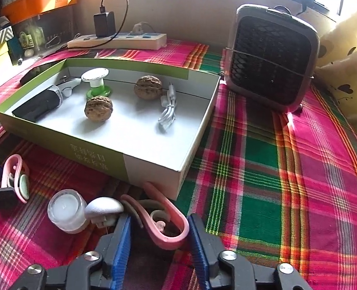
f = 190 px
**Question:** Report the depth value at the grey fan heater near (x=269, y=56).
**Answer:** 20.4 cm.

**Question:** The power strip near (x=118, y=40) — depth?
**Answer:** 39.3 cm.

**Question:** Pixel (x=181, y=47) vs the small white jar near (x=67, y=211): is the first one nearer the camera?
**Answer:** No.

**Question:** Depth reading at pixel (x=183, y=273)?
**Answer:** 10.1 cm.

